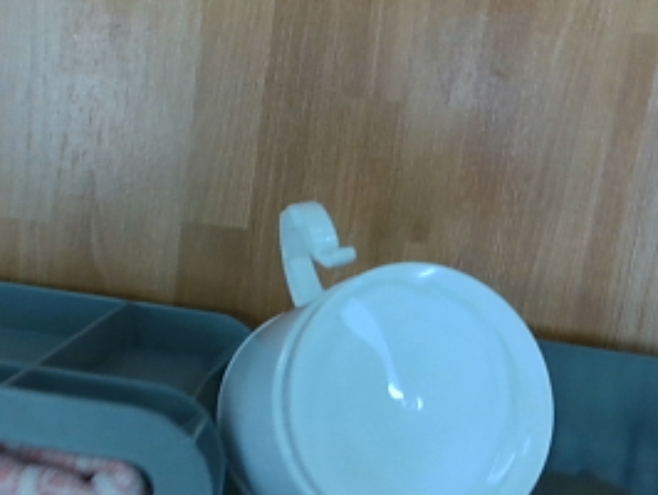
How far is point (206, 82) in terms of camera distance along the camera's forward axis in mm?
298

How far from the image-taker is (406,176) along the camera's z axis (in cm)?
29.9

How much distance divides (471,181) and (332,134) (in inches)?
2.27

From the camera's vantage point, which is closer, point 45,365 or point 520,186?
point 45,365

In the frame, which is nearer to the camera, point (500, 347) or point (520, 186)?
point (500, 347)

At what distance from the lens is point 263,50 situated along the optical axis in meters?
0.295

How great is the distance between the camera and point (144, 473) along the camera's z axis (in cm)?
20.4

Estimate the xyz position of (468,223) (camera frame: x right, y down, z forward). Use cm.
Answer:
(5.6, -0.9, 30.1)

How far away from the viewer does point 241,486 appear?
22.9 cm

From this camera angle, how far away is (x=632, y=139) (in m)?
0.292

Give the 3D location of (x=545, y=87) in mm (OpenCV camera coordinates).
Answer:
(83, -61, 290)

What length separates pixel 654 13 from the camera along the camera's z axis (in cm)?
28.4

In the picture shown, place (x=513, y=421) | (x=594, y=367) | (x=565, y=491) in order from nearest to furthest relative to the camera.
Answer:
(x=513, y=421) → (x=565, y=491) → (x=594, y=367)

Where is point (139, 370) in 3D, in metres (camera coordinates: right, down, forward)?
(-0.069, 0.045, 0.277)

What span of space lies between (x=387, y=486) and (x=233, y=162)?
16.6cm

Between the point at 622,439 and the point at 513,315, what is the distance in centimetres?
13.6

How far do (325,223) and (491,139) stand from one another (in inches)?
4.27

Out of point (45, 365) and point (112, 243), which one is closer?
point (45, 365)

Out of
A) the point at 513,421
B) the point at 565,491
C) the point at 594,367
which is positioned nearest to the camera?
the point at 513,421

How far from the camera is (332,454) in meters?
0.171

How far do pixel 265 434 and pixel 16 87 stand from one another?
0.631ft

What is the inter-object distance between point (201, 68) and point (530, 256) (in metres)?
0.150

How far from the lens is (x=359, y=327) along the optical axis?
0.590 feet
